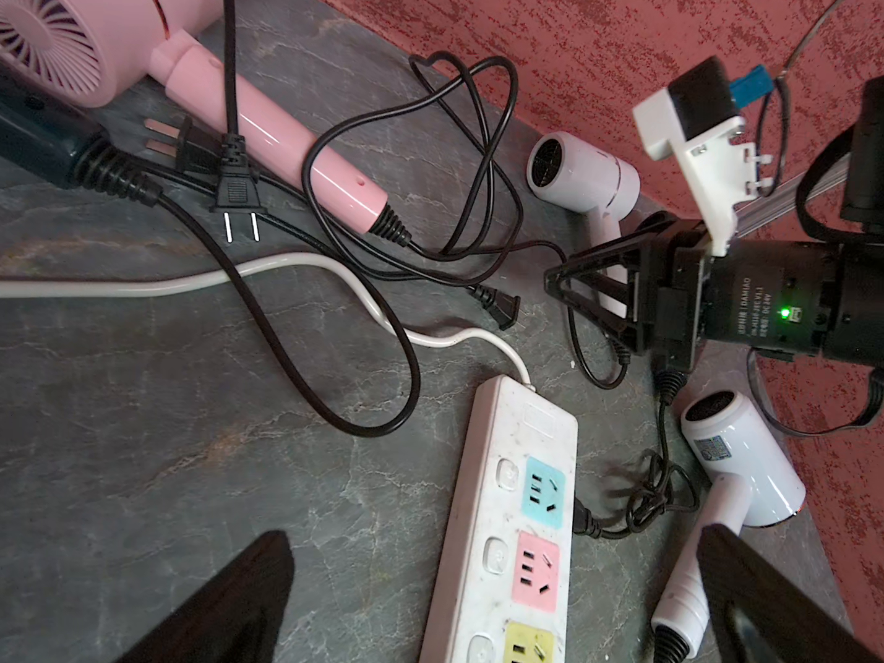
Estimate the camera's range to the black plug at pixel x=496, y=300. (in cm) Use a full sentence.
The camera is separated from the black plug at pixel x=496, y=300 by 33.3 cm.
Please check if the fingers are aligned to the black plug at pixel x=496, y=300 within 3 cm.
no
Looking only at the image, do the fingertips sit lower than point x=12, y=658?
No.
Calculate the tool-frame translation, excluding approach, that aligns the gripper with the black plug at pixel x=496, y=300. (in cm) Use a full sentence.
The in-plane displacement from the gripper axis to the black plug at pixel x=496, y=300 amounts to 0.2 cm to the right and 5.5 cm down.
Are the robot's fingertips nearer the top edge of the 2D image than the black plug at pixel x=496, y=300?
No.
